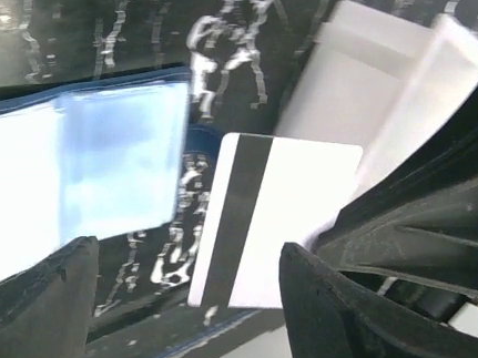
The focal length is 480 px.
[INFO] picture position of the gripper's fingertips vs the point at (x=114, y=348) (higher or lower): higher
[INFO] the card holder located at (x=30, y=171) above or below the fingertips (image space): above
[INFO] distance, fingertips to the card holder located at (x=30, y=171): 11.4 centimeters
